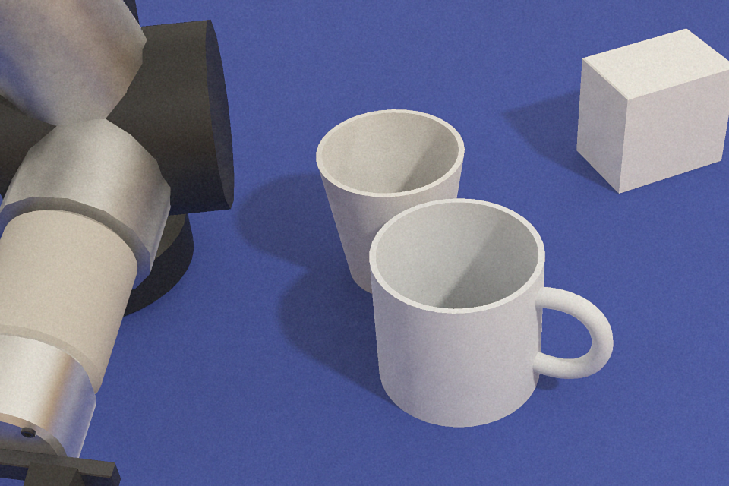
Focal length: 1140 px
What is the true 3D distance from the cup seen at (385, 168) to the box seen at (653, 109) (cm)? Answer: 15.9
Please determine how far apart the mug seen at (471, 343) and point (130, 206) are. Answer in cm. Answer: 17.0
What's the depth of the mug seen at (471, 343) in this frame (cm)? Answer: 52.2
Does the gap between the lens and point (41, 446) exceed 50 centimeters? (Y/N) Answer: N
